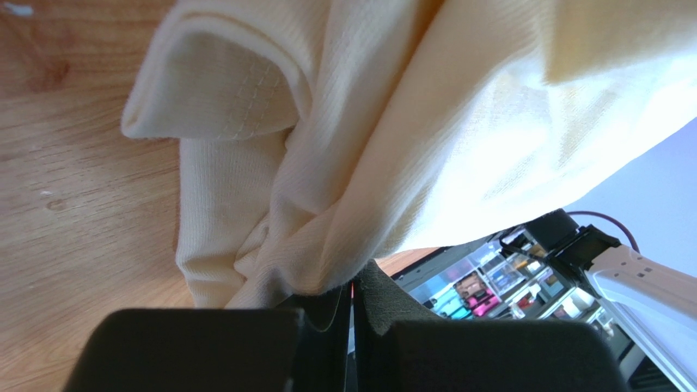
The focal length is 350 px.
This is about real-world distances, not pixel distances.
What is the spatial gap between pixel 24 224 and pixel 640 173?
2.915ft

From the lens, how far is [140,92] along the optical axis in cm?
6.0

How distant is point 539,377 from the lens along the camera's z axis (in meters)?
0.030

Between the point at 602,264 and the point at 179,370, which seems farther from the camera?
the point at 602,264

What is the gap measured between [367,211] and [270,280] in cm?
3.4

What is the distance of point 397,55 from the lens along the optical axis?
0.067m

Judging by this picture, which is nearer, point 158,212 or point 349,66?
point 349,66

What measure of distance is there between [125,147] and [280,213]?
3.5cm

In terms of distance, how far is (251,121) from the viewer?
7.2 cm

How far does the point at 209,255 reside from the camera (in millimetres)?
104

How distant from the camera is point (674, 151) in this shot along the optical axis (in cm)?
63.4

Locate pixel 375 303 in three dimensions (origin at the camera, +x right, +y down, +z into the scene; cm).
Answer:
(0.5, 2.4, 8.2)

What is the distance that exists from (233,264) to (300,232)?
0.036m

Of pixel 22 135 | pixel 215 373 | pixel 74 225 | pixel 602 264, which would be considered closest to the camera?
pixel 215 373

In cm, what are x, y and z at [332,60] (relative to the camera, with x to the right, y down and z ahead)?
(-0.4, -2.5, 6.3)

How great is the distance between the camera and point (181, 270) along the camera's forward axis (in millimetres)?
116

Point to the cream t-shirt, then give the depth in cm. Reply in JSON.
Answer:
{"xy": [368, 122], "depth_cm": 7.4}

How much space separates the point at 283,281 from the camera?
9.1 cm
